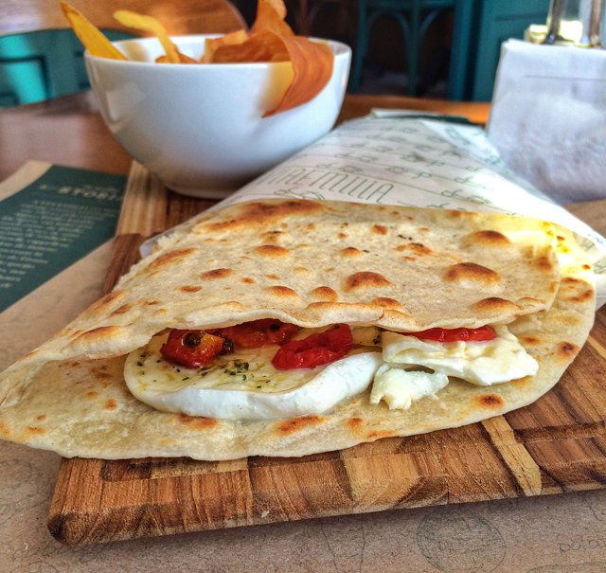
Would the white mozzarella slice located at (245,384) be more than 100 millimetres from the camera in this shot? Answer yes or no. yes
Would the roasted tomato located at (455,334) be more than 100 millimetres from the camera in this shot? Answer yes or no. yes
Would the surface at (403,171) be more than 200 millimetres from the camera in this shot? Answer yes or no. yes
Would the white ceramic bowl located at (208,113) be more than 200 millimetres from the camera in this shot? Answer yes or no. yes
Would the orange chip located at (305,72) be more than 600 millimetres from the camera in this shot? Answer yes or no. no
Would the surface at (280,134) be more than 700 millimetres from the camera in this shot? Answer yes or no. no
